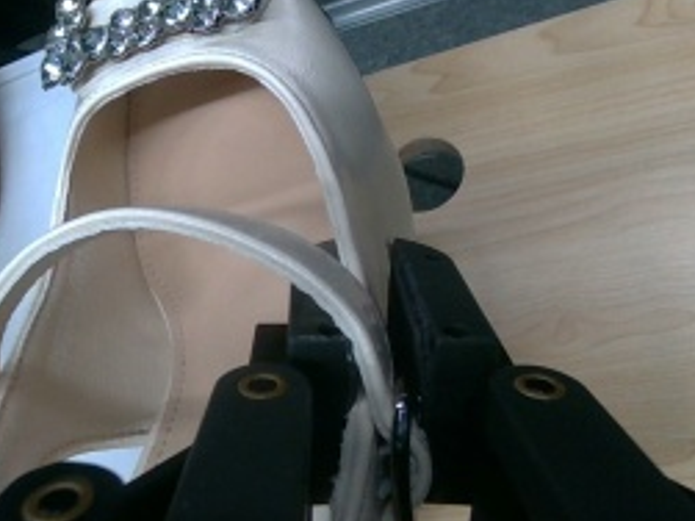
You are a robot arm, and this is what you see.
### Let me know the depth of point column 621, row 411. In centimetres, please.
29.1

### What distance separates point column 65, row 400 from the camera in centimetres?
14.4

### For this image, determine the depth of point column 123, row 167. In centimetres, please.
17.0

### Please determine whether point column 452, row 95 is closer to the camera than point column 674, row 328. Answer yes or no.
No

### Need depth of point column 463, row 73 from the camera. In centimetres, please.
38.5

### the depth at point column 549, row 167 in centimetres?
34.5

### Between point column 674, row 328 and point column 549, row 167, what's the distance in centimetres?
10.7

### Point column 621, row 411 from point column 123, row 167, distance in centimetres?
24.9

